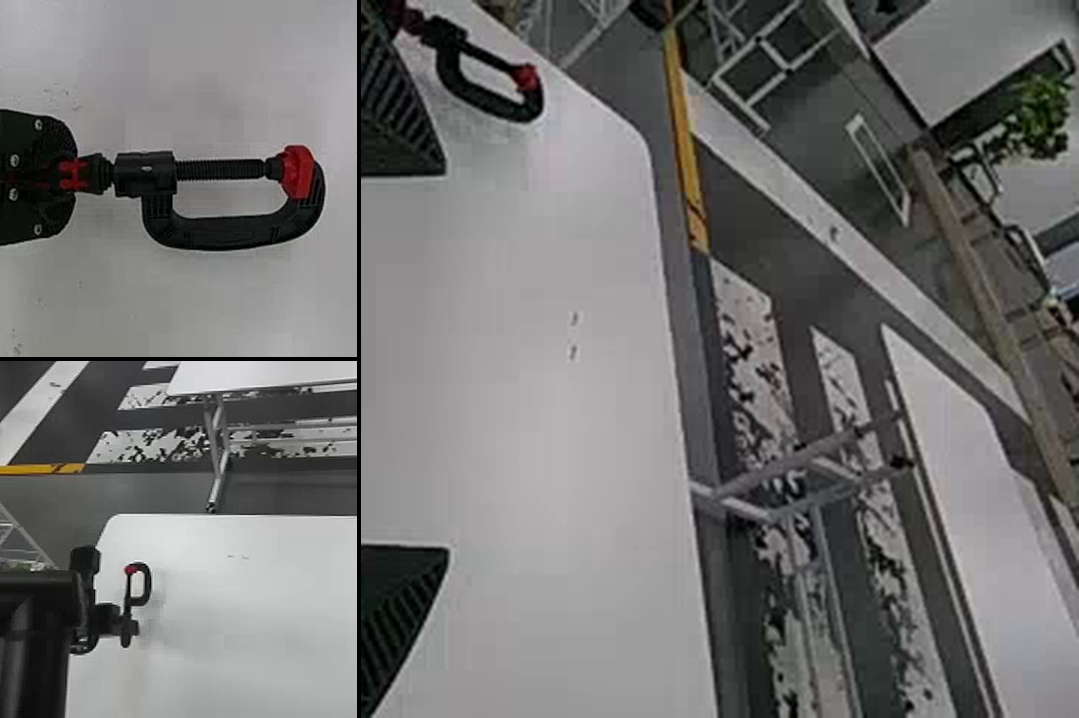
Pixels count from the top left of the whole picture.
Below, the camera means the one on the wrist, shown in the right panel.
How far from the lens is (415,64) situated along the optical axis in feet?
1.990

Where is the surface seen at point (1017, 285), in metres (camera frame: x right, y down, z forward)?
(3.445, -0.854, 7.725)

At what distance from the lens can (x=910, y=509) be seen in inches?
119.33

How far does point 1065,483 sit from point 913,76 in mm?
5024

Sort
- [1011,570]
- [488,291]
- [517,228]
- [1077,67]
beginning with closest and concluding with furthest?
[488,291]
[517,228]
[1011,570]
[1077,67]

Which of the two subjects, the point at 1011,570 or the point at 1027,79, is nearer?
the point at 1011,570

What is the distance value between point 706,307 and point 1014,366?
498.2 cm

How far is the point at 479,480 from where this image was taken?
454 millimetres

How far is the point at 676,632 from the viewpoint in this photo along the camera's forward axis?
0.534 m

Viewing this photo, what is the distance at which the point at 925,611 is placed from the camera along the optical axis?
8.751 ft

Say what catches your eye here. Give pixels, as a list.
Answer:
- clamp [491,82]

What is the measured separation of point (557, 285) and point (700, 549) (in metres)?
1.292

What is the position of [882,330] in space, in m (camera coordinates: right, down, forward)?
(0.346, -0.061, 1.413)

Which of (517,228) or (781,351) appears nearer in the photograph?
(517,228)

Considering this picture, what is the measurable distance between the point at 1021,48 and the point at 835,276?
18.826ft

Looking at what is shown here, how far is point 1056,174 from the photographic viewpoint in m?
8.378

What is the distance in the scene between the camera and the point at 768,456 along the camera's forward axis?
2271 millimetres

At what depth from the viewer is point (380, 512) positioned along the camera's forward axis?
38.8cm
